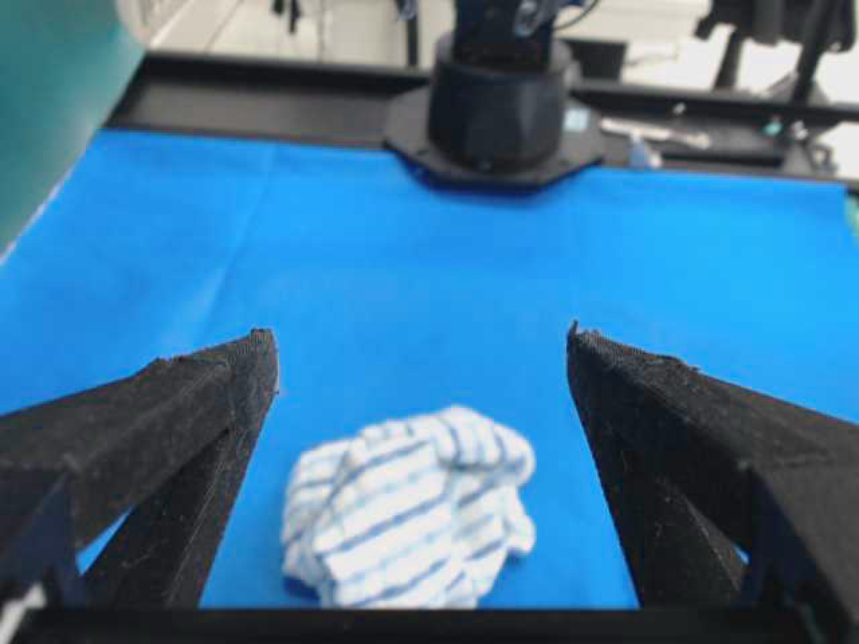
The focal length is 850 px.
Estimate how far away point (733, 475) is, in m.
0.094
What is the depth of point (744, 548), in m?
0.092
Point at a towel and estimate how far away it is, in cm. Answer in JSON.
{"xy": [407, 507], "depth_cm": 36.3}
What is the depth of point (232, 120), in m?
0.848
